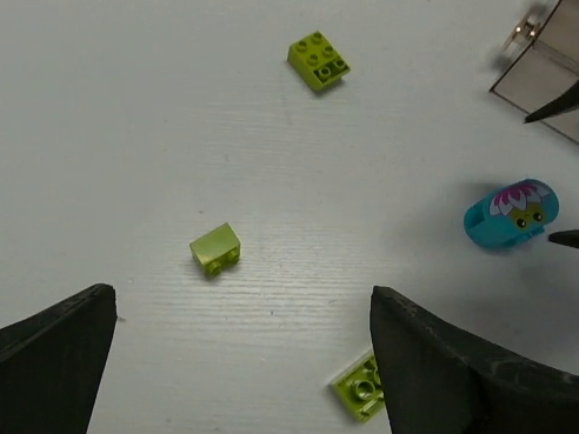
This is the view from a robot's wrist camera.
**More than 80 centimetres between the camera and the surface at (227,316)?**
no

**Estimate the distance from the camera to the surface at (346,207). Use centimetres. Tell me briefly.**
38.0 centimetres or so.

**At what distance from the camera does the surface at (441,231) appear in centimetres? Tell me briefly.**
I'd say 38.4 centimetres.

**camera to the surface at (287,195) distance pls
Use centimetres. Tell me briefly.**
It's 37.7 centimetres away.

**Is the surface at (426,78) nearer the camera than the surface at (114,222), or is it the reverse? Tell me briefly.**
The surface at (114,222).

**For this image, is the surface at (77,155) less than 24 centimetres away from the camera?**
no

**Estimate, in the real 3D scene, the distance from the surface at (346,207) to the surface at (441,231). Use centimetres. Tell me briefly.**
Approximately 8.0 centimetres.

